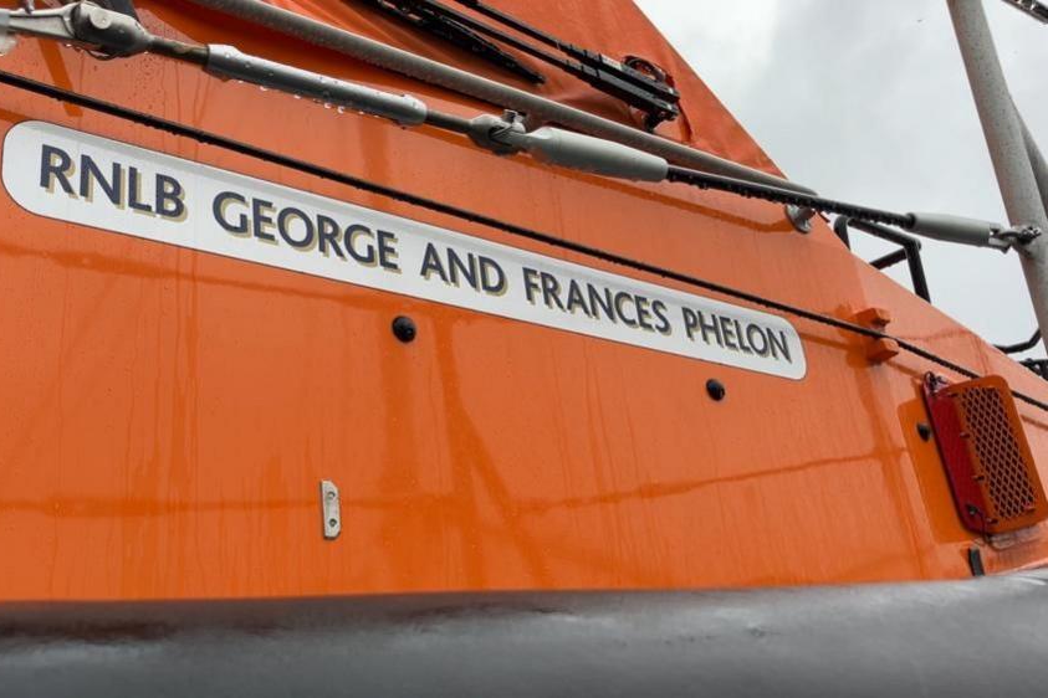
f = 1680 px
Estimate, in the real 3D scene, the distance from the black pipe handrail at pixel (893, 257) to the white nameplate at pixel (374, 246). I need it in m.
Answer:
Around 2.18 m.
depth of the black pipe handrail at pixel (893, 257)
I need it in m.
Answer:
Close to 4.09 m.
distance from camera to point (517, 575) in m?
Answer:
Somewhere near 2.19 m.
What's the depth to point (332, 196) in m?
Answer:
Maybe 2.26 m.
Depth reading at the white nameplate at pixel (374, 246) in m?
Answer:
Its depth is about 2.27 m.
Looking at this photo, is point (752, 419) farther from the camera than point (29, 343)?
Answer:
Yes
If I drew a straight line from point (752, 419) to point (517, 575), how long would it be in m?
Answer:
Just about 0.64 m.
